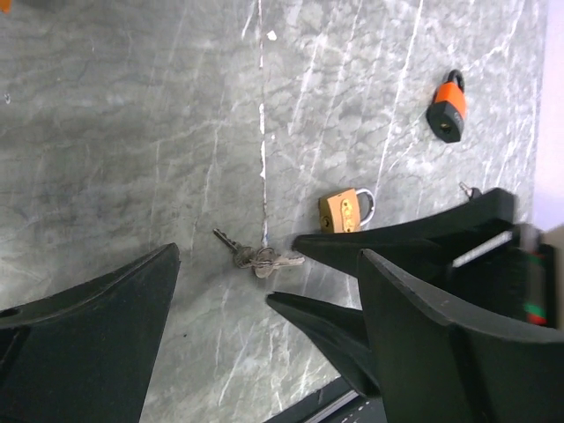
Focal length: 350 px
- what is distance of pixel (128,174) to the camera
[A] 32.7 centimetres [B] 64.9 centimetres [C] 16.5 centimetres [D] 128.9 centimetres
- C
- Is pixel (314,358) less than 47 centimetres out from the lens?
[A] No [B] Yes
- B
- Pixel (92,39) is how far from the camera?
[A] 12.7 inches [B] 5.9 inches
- B
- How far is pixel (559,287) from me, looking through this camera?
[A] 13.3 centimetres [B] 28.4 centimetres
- A
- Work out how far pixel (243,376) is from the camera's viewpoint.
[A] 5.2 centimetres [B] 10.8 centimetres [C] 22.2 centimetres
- C
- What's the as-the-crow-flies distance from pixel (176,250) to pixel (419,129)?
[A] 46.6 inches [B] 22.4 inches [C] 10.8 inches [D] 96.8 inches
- C
